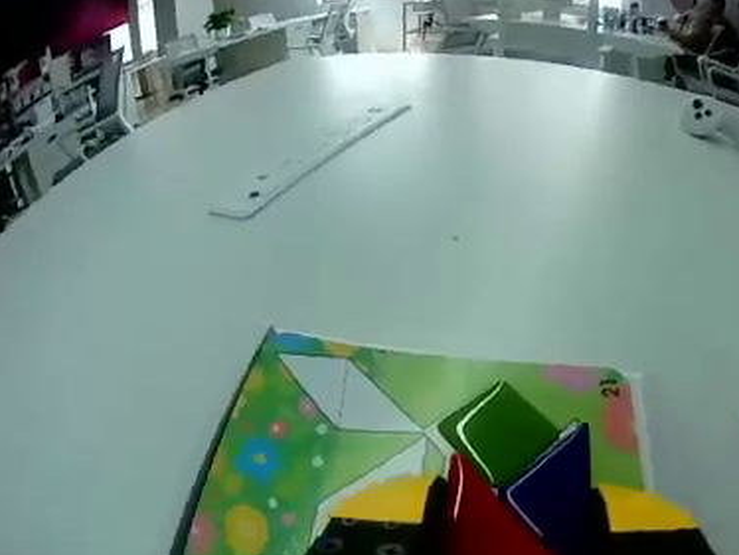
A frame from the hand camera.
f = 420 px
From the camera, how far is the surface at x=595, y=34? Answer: 1419 millimeters
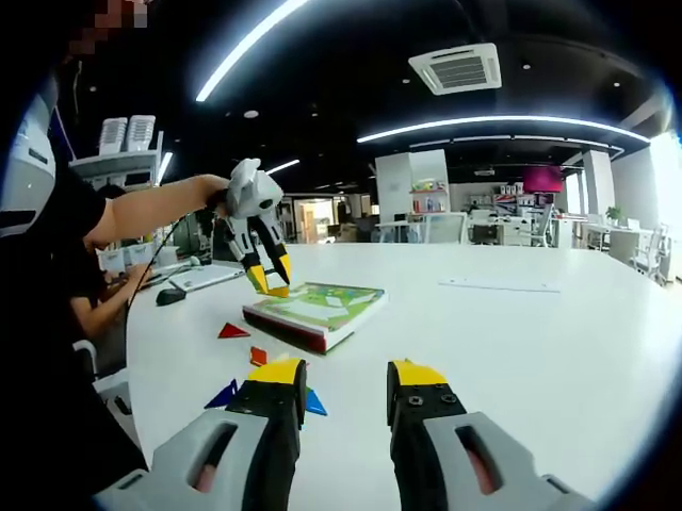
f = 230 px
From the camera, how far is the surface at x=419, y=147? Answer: 4621 millimeters
